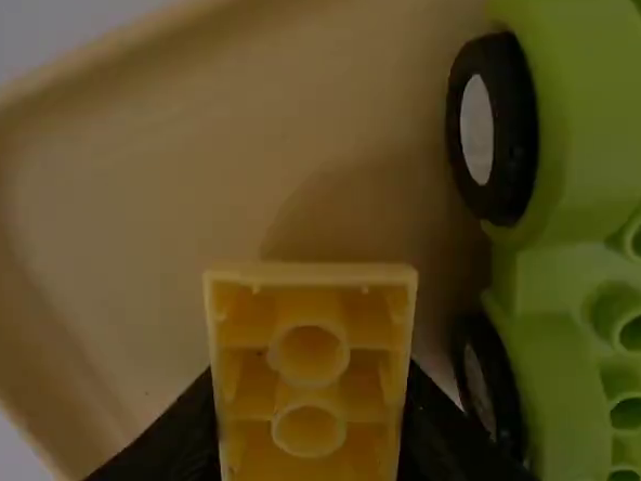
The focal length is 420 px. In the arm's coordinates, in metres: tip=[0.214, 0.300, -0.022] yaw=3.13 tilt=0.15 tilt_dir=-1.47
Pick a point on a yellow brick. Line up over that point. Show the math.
Yellow brick: at (310, 377)
Spot straight below the gripper: (310, 378)
Gap right in the image ≈ 0.000 m
Gap up in the image ≈ 0.017 m
Image right, in the arm's axes = (cos(yaw), sin(yaw)) = (cos(3.13), sin(3.13)) = (-1.000, 0.012)
Image up, in the arm's axes = (-sin(yaw), cos(yaw)) = (-0.012, -1.000)
Move = gap right * image right + gap up * image up = 0.000 * (-1.000, 0.012) + 0.017 * (-0.012, -1.000) = (0.000, -0.017) m
Target = tip + move = (0.214, 0.300) + (0.000, -0.017) = (0.214, 0.283) m
Distance to move = sqrt(0.000^2 + (-0.017)^2) = 0.017 m
Lined up already (within 0.02 m)? 0.017 < 0.02, so yes
